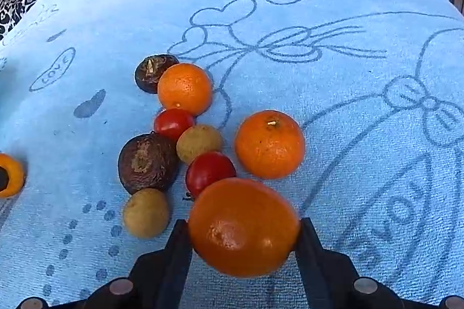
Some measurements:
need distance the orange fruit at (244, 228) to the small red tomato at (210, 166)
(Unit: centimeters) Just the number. 6.9
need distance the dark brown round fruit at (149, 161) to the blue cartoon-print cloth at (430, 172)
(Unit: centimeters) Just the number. 16.6
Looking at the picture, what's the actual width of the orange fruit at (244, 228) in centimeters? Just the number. 3.8
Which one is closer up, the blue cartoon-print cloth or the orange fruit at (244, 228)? orange fruit
